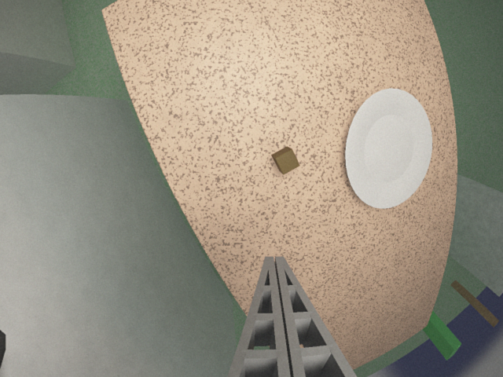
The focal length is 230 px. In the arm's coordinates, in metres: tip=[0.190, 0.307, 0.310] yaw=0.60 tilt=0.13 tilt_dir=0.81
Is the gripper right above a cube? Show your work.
Cube: at (285, 160)
Going straight down, the gripper lands at: (236, 154)
Offset right in the picture ≈ 0.075 m
Offset up in the picture ≈ -0.005 m
Picture right, in the arm's axes = (cos(yaw), sin(yaw)) = (cos(0.60), sin(0.60)) = (0.825, 0.565)
Picture up, in the arm's axes = (-sin(yaw), cos(yaw)) = (-0.565, 0.825)
Move = offset right × picture right + offset up × picture up = 0.075 × (0.825, 0.565) + (-0.005) × (-0.565, 0.825) = (0.065, 0.038) m
Target = tip + move = (0.190, 0.307) + (0.065, 0.038) = (0.255, 0.345) m
Length of the move = √(0.065² + 0.038²) = 0.075 m
Lined up (within 0.02 m)? 0.075 ≥ 0.02, so no
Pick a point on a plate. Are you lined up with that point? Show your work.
Plate: at (388, 148)
Going straight down, the gripper lands at: (236, 154)
Offset right in the picture ≈ 0.303 m
Offset up in the picture ≈ 0.017 m
Picture right, in the arm's axes = (cos(yaw), sin(yaw)) = (cos(0.60), sin(0.60)) = (0.825, 0.565)
Picture up, in the arm's axes = (-sin(yaw), cos(yaw)) = (-0.565, 0.825)
Move = offset right × picture right + offset up × picture up = 0.303 × (0.825, 0.565) + 0.017 × (-0.565, 0.825) = (0.240, 0.185) m
Target = tip + move = (0.190, 0.307) + (0.240, 0.185) = (0.430, 0.492) m
Length of the move = √(0.240² + 0.185²) = 0.303 m
Lined up (within 0.02 m)? 0.303 ≥ 0.02, so no
